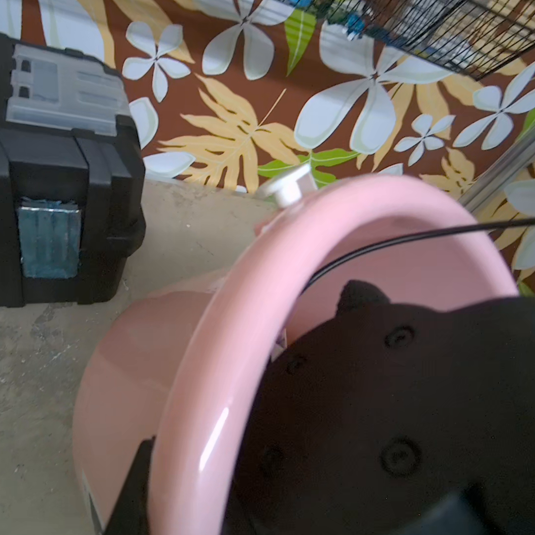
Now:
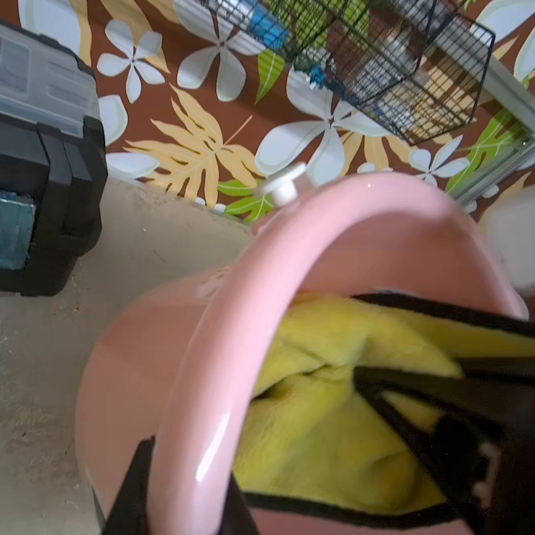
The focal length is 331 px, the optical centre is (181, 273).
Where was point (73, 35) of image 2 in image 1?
[96, 45]
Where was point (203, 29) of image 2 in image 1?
[223, 10]
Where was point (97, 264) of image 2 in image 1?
[146, 266]
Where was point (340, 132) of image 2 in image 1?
[387, 86]
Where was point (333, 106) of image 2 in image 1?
[375, 58]
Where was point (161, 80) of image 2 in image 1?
[187, 72]
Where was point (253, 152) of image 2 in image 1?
[291, 128]
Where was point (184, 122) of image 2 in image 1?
[215, 111]
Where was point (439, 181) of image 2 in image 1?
[515, 118]
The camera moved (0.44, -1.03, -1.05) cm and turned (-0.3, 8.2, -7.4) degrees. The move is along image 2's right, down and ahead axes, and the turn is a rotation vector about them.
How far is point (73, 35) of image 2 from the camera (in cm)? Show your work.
In image 1: (96, 45)
Lens distortion: small, but non-square pixels can throw off triangulation
Estimated depth ≈ 44.2 cm
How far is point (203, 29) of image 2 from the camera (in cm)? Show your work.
In image 1: (223, 10)
Lens distortion: small, but non-square pixels can throw off triangulation
Estimated depth ≈ 45.3 cm
